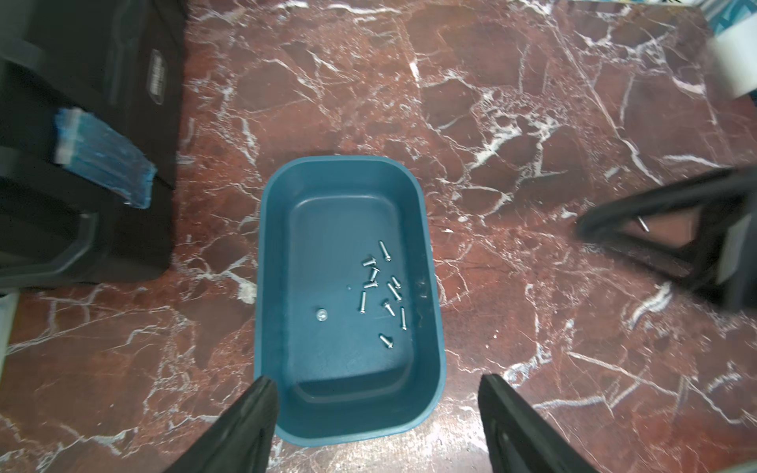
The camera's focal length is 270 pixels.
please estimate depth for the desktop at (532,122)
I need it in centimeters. Measured from the camera, the desktop is 41.2 cm away.
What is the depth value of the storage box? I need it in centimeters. The storage box has a depth from the camera of 32.2 cm.
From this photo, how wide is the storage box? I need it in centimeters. Width-wise, the storage box comes in at 16.6 cm.
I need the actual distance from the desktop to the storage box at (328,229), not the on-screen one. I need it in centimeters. The vector from the desktop to the storage box has a length of 35.2 cm.
